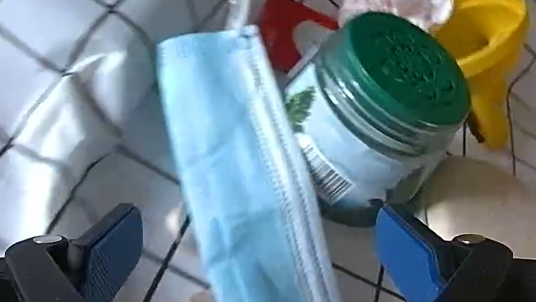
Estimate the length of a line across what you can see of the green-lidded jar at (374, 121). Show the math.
Real size ≈ 6.9 cm
Opposite edges: (308, 61), (429, 171)
Apparent size = √((429 - 308)² + (171 - 61)²) = 164 px
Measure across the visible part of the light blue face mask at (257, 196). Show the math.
Real size ≈ 4.7 cm
Opposite edges: (189, 214), (310, 184)
Apparent size = √((310 - 189)² + (214 - 184)²) = 125 px
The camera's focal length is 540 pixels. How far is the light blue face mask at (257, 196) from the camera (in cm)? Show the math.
Depth = focal length · real size / apparent size = 540 · 4.7 / 125 = 20.3 cm
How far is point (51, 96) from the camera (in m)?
0.217
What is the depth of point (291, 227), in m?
0.192
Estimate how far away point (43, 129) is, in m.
0.210
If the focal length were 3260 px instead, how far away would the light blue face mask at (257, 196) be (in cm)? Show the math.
Depth = focal length · real size / apparent size = 3260 · 4.7 / 125 = 122.6 cm
